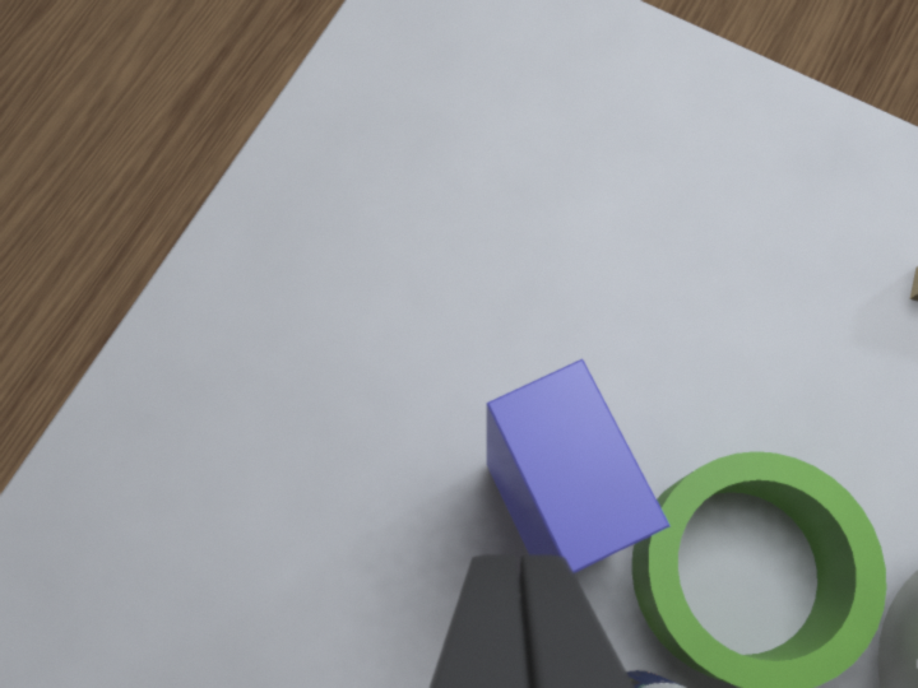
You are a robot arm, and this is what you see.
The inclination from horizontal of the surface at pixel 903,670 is 82 deg.
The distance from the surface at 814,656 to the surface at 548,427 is 17.2 centimeters.
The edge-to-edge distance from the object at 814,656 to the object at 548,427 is 1.0 centimeters.
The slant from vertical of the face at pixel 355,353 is 90 deg.
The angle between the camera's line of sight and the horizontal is 74 deg.
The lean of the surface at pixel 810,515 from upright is 0 deg.
